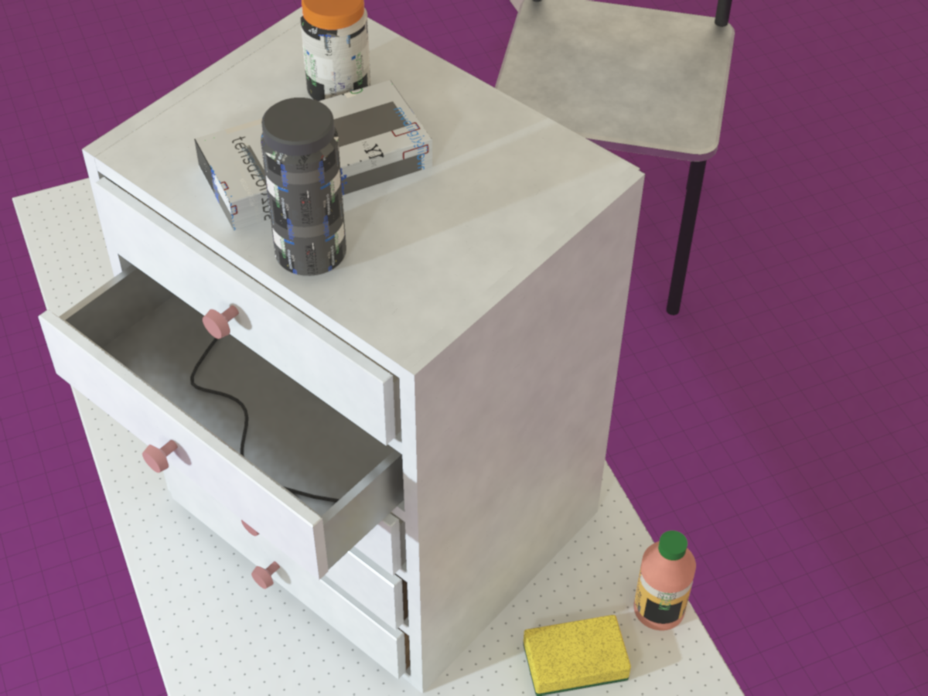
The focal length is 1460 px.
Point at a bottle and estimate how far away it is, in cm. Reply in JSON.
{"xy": [664, 582], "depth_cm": 157.6}
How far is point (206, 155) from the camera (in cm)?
129.6
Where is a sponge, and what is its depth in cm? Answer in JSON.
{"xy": [576, 655], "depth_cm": 159.5}
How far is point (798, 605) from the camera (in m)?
2.614
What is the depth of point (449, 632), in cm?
156.4
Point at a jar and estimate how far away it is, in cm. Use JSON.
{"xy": [304, 185], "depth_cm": 116.3}
